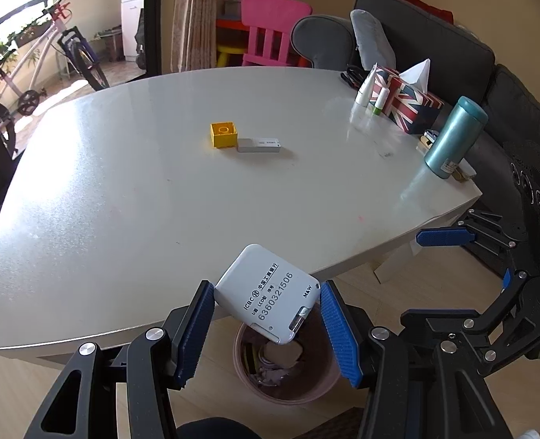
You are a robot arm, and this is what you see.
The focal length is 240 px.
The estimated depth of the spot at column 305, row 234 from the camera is 9.8 in.
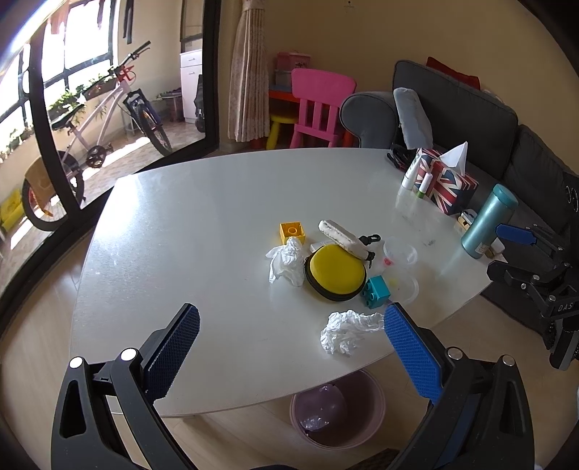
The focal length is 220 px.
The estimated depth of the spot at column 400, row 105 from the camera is 23.3 in.
